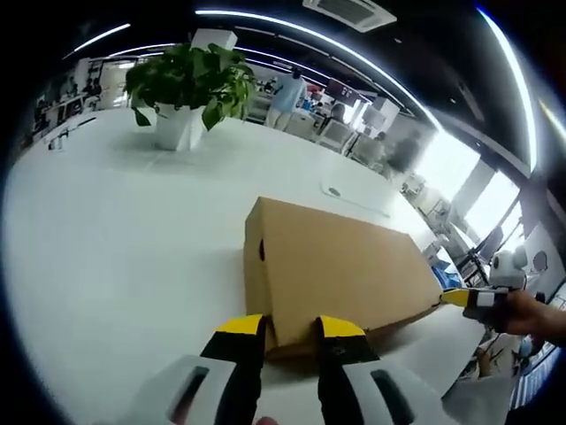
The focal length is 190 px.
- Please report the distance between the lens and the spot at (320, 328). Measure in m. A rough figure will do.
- ~0.10 metres
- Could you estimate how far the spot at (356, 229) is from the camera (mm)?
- ~213 millimetres
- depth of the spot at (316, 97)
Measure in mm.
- ~4687 millimetres
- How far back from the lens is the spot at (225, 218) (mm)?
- ~292 millimetres
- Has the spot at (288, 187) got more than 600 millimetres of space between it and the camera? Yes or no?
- No
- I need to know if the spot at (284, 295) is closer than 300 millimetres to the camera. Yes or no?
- Yes
